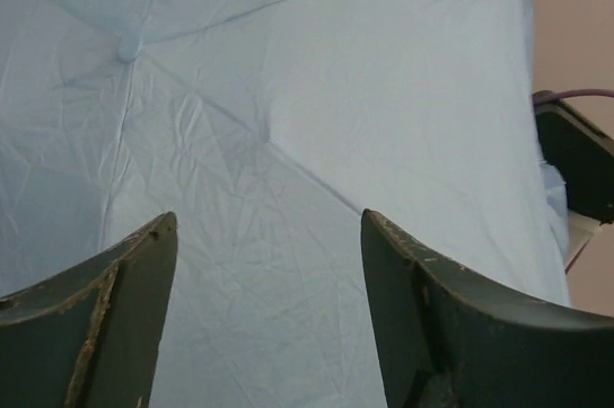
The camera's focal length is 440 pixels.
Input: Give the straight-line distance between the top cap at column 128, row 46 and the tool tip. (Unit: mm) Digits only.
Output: 207
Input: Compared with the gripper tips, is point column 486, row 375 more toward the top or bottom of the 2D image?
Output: bottom
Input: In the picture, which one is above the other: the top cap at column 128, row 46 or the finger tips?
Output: the top cap at column 128, row 46
